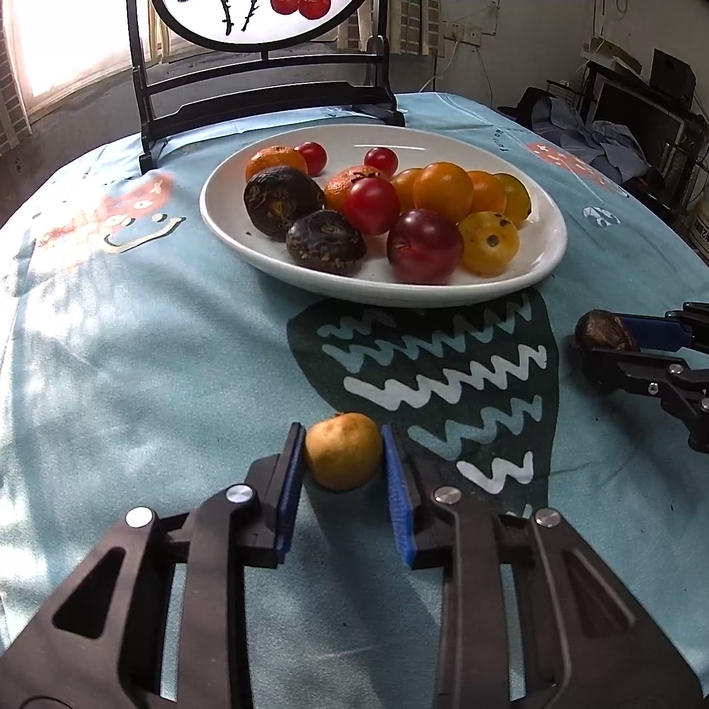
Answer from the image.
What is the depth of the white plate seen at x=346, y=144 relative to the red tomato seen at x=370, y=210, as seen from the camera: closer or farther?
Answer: Farther
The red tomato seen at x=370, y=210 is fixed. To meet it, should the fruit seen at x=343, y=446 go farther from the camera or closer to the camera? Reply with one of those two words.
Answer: Farther
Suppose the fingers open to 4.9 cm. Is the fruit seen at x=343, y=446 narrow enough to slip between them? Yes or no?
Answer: Yes
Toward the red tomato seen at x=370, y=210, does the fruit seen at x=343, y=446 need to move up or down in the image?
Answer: Up
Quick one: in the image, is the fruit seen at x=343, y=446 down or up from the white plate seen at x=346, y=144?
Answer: Down
